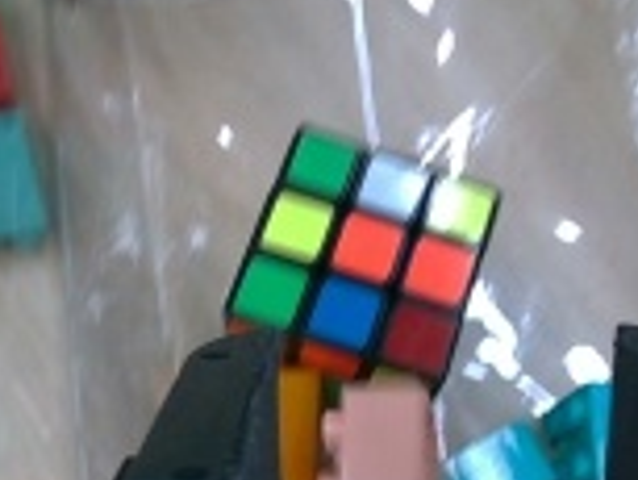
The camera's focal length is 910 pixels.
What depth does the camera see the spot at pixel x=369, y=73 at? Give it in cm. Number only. 31.7
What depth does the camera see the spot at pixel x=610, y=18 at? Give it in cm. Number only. 33.7
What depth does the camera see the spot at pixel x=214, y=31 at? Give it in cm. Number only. 31.7
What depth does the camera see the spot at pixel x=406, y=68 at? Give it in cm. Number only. 31.9
